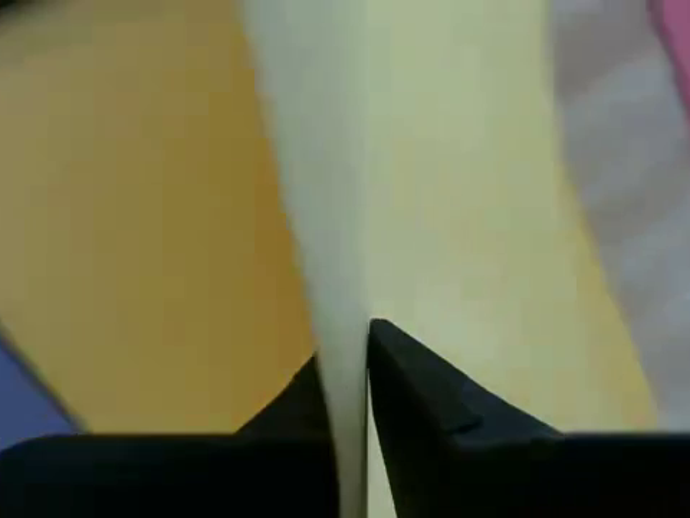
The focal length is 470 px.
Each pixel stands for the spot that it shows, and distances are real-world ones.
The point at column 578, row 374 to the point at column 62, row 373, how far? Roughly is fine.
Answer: About 24 cm apart.
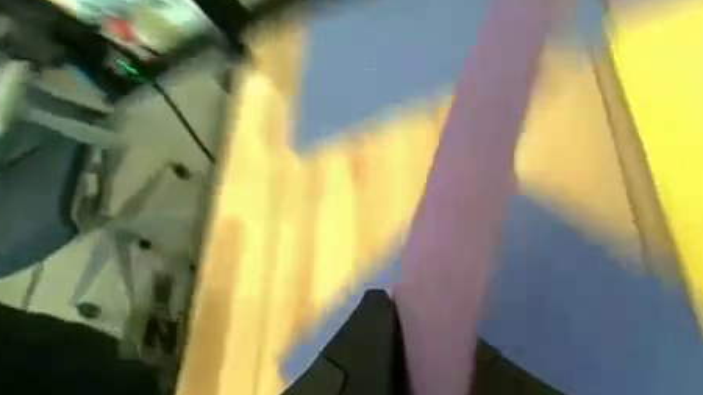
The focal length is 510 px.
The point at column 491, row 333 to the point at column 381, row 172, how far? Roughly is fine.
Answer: About 18 cm apart.
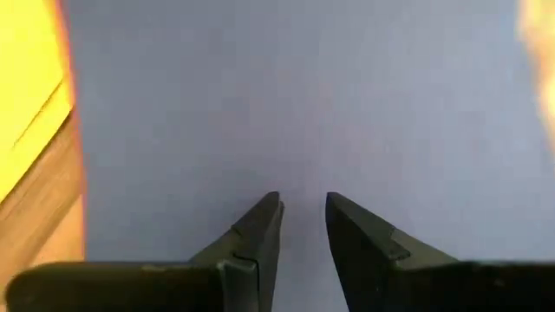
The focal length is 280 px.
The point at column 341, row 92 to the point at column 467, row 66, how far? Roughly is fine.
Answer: About 9 cm apart.
